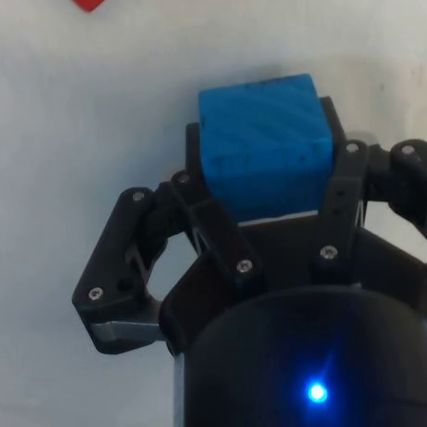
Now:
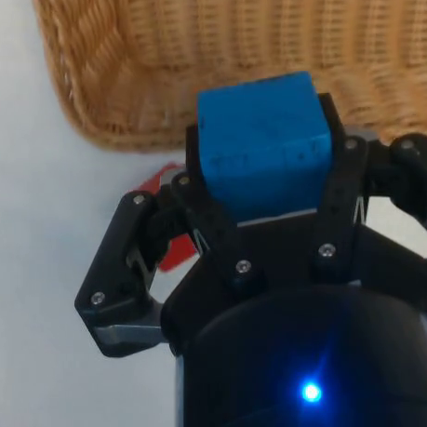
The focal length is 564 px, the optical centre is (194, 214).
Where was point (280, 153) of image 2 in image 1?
moved
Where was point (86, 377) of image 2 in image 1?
out of view
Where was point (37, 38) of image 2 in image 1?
out of view
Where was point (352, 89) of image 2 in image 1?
out of view
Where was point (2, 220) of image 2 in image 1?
out of view
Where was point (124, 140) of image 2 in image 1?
out of view
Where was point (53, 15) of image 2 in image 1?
out of view
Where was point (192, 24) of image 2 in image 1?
out of view
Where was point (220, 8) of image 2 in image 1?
out of view
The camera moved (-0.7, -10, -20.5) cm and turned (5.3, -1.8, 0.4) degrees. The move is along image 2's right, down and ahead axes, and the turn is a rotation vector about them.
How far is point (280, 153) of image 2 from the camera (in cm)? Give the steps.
Same point in image 1: it moved, so can't triangulate
Depth by eye ≈ 17.8 cm
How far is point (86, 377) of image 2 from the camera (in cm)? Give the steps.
Same point in image 1: out of view, so can't triangulate
Depth by eye ≈ 58.6 cm
